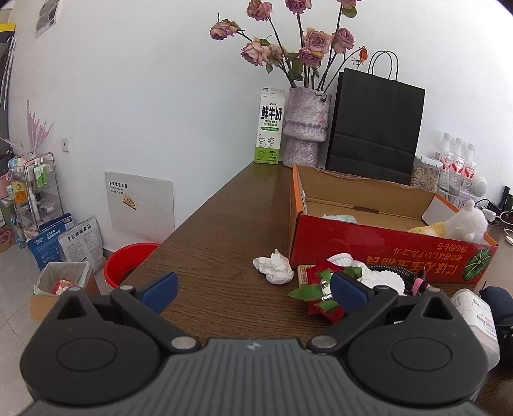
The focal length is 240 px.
Question: To retreat from the cardboard box at column 385, row 210, should a gripper at the image's centre head left or right in the picture? Answer in JSON.
Answer: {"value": "left"}

Question: Going by the picture, should the plush toy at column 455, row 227 be shifted right or left to make it less off-centre? Answer in JSON.
Answer: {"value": "left"}

Question: Could the gripper sweep through the whole right half of the photo and hit the plush toy? Answer in JSON.
Answer: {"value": "yes"}

